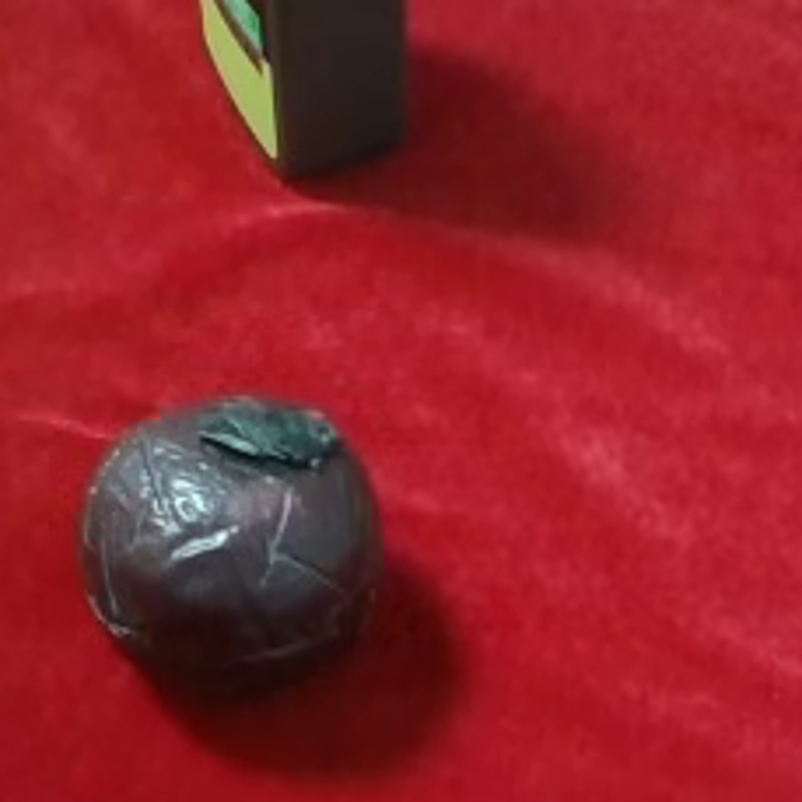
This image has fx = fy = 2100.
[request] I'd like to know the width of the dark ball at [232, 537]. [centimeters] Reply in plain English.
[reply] The dark ball at [232, 537] is approximately 5.6 centimeters in width.
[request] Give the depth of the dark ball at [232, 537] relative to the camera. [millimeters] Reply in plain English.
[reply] In this image, the depth of the dark ball at [232, 537] is roughly 391 millimeters.
